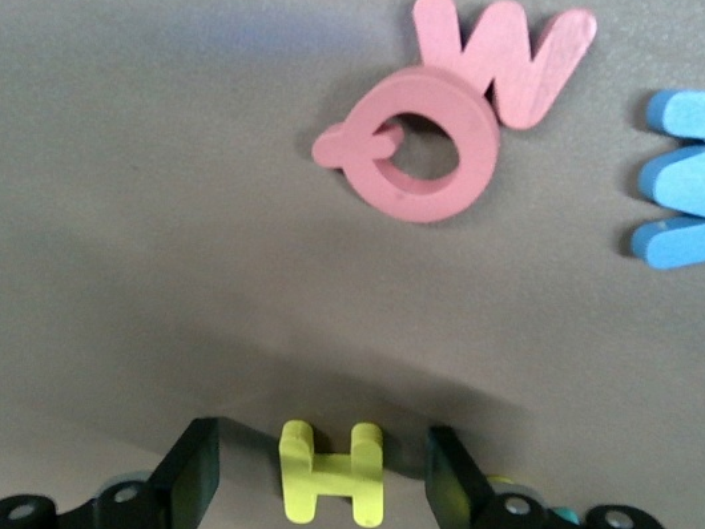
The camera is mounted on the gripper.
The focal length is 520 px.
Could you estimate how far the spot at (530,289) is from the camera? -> about 12.8 cm
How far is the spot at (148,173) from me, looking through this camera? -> about 12.6 cm
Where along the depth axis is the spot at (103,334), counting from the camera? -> about 14.4 cm
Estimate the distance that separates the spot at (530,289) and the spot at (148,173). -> about 9.8 cm
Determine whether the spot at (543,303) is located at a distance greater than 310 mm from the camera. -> no
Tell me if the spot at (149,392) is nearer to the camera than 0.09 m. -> no
